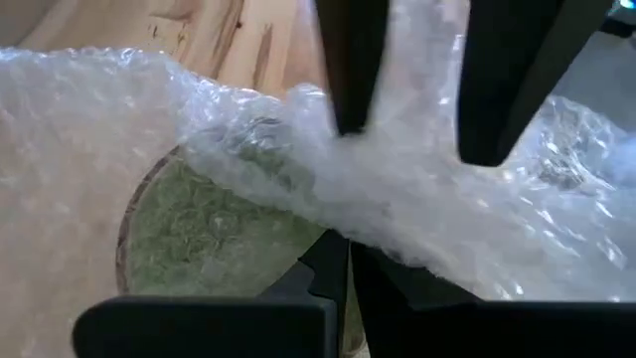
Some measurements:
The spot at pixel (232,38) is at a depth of 11.9 inches.
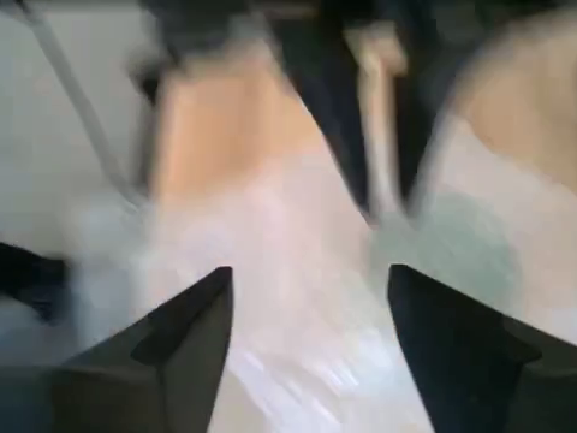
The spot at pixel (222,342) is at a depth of 3.5 inches.
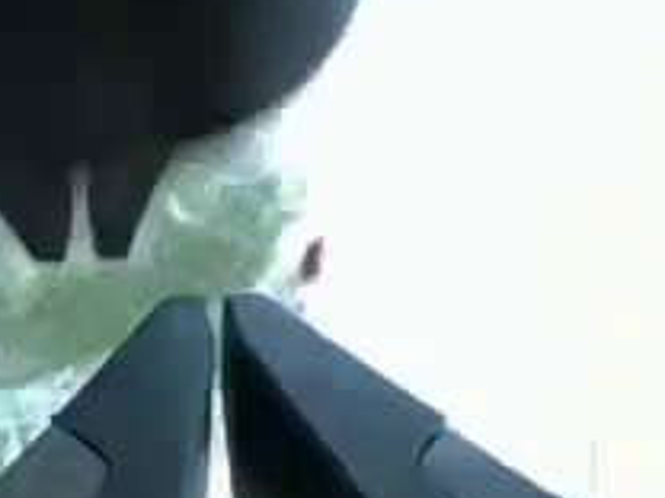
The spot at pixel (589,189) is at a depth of 12.3 inches.
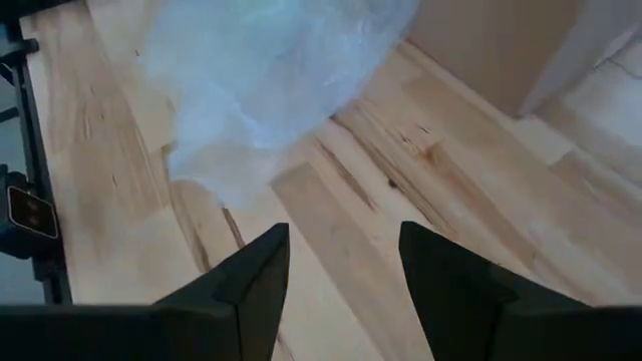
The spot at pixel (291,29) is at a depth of 16.7 inches.
